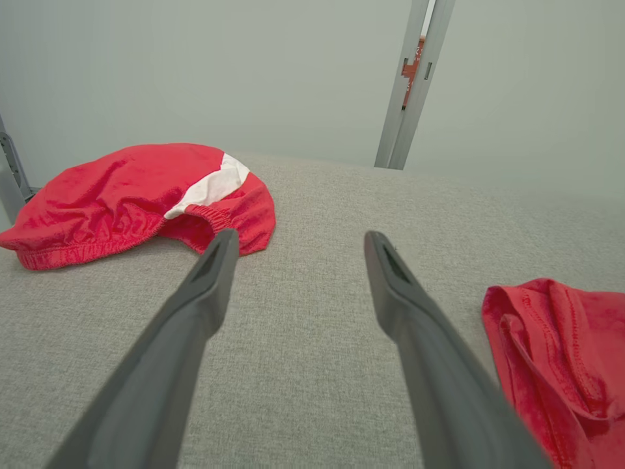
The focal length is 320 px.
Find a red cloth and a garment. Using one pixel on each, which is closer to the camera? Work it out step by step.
Red cloth: at (601, 350), depth ≈ 18.5 cm
Garment: at (176, 191), depth ≈ 28.8 cm
Compare the depths: 18.5 < 28.8
Closer: red cloth
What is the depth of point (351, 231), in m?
0.319
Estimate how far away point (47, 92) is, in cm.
75.2
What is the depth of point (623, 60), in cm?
64.3
